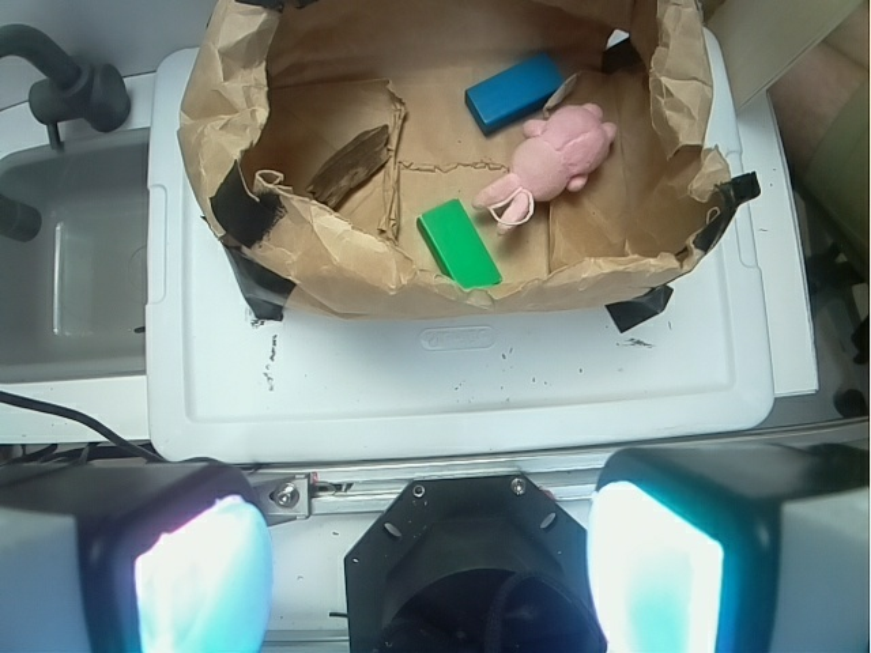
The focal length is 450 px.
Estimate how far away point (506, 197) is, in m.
0.271
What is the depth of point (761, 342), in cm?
28.1
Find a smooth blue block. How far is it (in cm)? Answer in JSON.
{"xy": [519, 91], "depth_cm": 28.6}
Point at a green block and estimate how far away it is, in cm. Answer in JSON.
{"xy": [449, 231], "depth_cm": 27.9}
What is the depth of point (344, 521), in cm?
27.7
